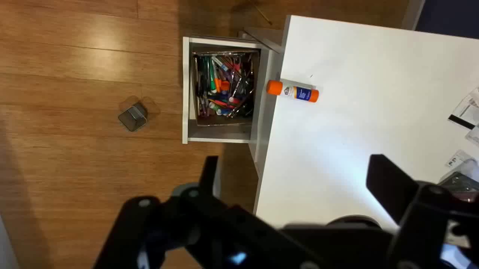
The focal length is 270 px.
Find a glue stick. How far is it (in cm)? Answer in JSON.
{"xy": [278, 88], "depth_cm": 53.4}
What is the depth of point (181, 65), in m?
1.241
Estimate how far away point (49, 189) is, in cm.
143.2
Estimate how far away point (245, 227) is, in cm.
8.8
